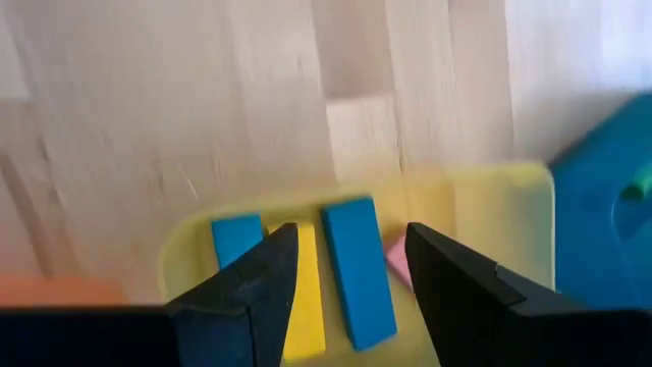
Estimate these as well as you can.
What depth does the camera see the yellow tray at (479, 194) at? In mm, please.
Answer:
235 millimetres
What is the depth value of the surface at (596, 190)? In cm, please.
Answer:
19.7 centimetres
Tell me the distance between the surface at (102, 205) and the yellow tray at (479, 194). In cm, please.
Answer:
23.2 centimetres
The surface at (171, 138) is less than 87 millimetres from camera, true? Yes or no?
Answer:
no
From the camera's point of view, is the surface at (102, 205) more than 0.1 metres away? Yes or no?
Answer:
yes
